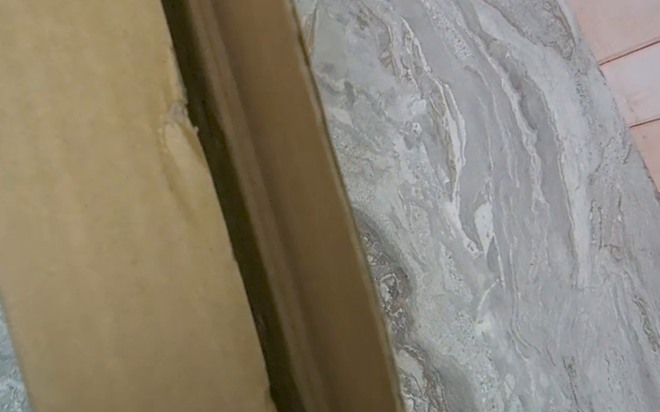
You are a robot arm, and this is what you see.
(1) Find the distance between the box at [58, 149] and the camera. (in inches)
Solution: 3.9 in.
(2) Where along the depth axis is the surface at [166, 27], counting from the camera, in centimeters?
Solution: 10.9 cm.
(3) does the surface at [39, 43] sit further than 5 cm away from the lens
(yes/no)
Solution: Yes.
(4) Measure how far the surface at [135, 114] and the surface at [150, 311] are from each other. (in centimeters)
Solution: 3.8 cm.
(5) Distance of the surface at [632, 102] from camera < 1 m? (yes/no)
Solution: Yes.
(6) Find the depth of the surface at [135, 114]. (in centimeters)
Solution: 10.6 cm.
